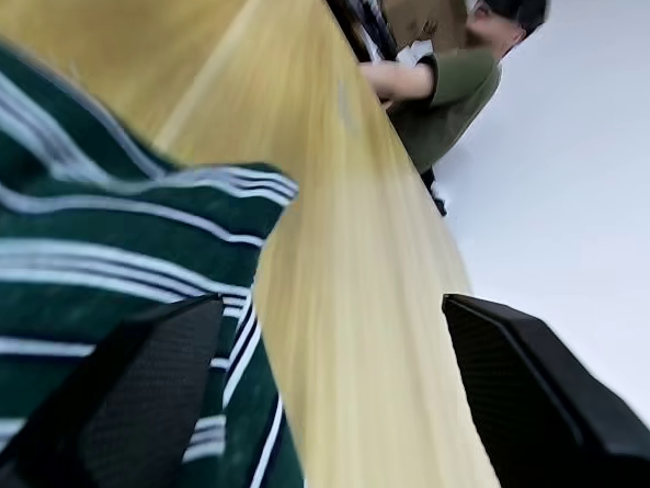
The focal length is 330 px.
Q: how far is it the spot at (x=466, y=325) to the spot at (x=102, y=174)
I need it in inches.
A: It's about 5.4 inches.
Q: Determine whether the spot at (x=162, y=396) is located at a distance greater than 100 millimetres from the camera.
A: No.
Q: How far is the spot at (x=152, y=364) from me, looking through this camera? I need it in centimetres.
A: 6.6 centimetres, roughly.
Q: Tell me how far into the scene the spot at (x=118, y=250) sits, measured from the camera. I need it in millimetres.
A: It's roughly 120 millimetres from the lens.
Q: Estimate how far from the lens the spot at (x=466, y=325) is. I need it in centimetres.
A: Somewhere near 8.5 centimetres.
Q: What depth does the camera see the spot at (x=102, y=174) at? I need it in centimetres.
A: 12.9 centimetres, roughly.
